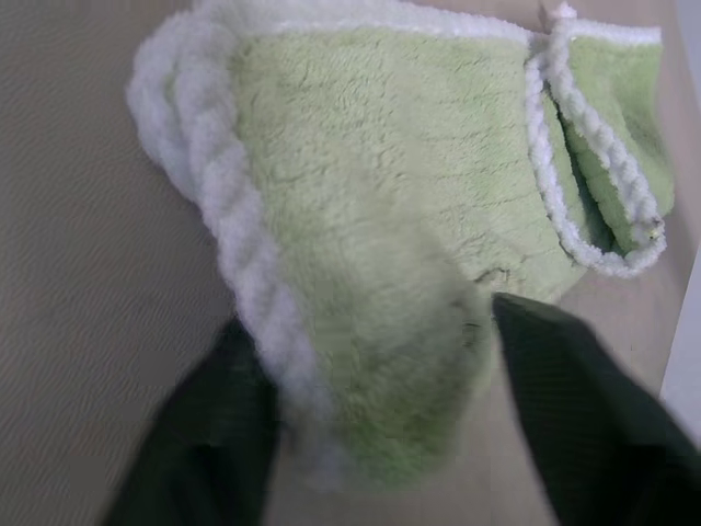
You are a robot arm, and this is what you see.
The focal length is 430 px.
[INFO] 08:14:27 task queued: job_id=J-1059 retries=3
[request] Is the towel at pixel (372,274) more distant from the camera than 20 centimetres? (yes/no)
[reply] no
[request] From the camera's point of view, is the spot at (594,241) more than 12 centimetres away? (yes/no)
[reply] yes
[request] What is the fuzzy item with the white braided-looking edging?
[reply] It is a soft green cloth or towel.
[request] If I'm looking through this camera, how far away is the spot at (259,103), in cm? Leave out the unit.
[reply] 8
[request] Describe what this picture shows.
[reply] A light green cloth with a fluffy white border lies on a brownish-grey surface, with two dark, blurry gripper fingers at the bottom of the view.
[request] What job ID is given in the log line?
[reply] J-1059
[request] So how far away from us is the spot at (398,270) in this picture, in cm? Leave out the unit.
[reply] 9
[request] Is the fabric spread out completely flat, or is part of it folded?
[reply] Part of it is folded over at the upper right.
